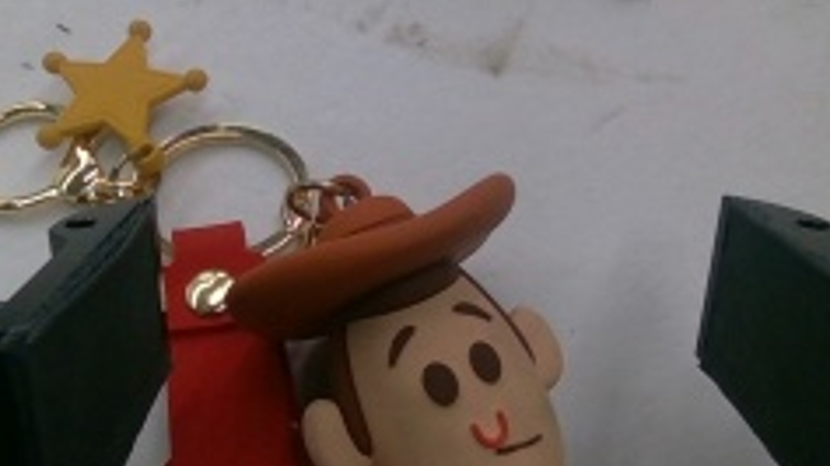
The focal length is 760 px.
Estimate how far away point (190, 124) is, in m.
0.139
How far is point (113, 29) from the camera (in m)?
0.150
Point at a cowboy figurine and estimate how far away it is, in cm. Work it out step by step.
Pixel: (432, 425)
Opposite edges: (315, 465), (547, 398)
Span in the image = √((547 - 315)² + (465 - 398)²) = 241 px
True span ≈ 3.0 cm
Depth = focal length · true span / span in the image = 760 · 3.0 / 241 = 9.5 cm
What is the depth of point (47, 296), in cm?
6.9
